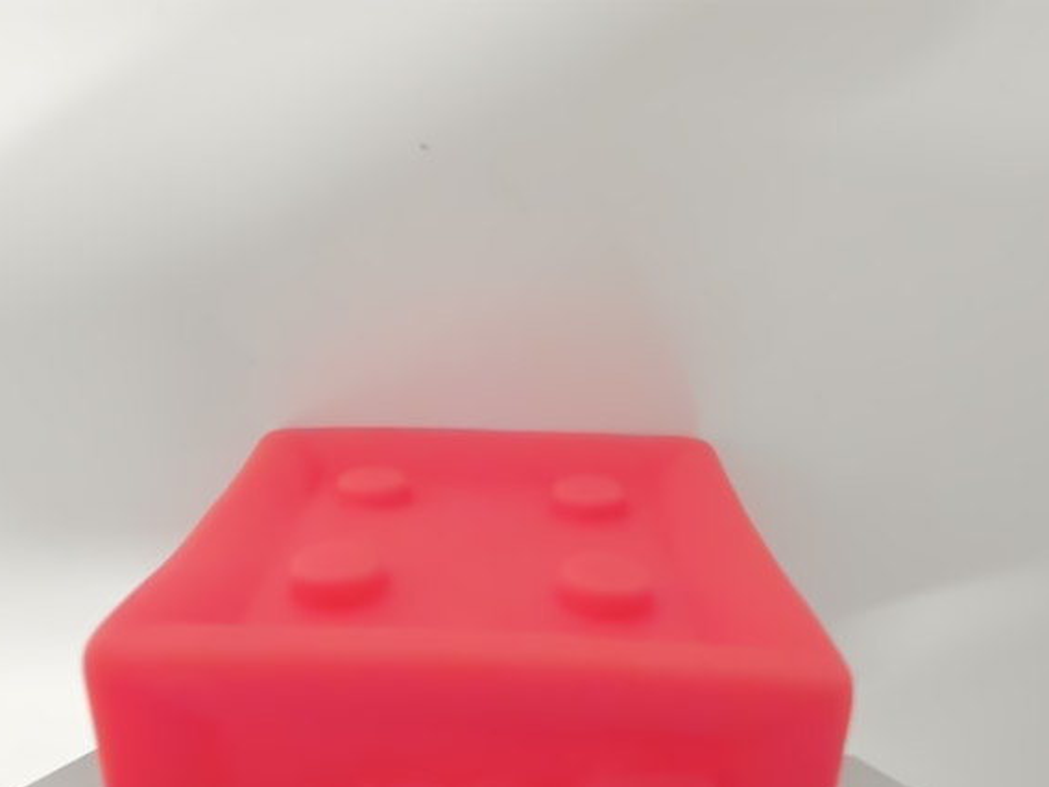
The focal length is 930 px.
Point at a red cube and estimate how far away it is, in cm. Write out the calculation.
Position in the image: (431, 656)
Endpoints: (87, 657), (839, 657)
Size in pixels = 839 - 87 = 752 px
Real size ≈ 5.5 cm
Distance from the camera = focal length * real size / size in pixels = 930 * 5.5 / 752 = 6.8 cm
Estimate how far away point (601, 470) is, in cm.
10.0
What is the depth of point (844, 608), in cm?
11.9
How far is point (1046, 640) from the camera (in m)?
0.120
